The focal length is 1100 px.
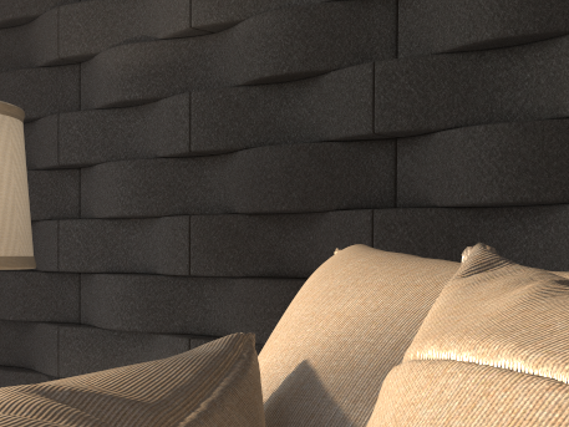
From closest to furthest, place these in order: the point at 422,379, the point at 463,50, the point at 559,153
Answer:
the point at 422,379 → the point at 559,153 → the point at 463,50

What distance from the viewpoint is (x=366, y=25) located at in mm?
1555

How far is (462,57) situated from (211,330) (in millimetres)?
651

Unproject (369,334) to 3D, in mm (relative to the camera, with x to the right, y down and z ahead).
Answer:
(54, 78, 699)

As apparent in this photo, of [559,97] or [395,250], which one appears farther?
[395,250]

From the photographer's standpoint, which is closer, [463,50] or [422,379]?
[422,379]

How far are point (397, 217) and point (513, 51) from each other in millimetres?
261

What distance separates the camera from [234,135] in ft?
5.66

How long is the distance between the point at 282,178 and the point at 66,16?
26.7 inches

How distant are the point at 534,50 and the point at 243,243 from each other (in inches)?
22.7

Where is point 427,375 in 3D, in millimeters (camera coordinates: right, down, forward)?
(52, 58, 391)

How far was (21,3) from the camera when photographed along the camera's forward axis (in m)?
2.19

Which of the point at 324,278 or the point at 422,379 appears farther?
the point at 324,278

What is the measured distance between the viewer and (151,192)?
1.88 metres

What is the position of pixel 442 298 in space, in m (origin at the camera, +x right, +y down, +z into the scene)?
(0.07, 0.04, 0.52)

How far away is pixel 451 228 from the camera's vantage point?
1.41 meters

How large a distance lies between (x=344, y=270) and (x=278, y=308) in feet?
2.58

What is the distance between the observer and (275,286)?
1617mm

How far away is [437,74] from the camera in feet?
4.70

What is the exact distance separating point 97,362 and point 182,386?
143 centimetres

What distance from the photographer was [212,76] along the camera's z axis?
181 cm

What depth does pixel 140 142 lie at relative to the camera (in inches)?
76.7

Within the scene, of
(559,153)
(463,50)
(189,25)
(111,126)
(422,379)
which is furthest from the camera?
(111,126)
